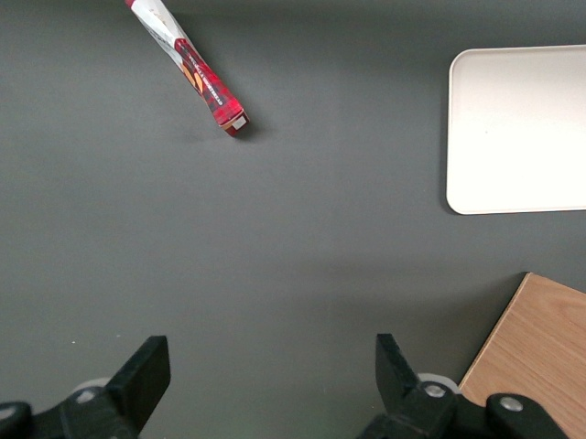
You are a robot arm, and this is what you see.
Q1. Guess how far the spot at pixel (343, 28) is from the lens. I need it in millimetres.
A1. 562 millimeters.

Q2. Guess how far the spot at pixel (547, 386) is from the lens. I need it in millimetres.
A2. 499 millimeters.

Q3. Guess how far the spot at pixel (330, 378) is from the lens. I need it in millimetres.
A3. 657 millimeters.

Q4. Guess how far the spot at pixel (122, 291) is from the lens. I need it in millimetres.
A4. 628 millimeters.

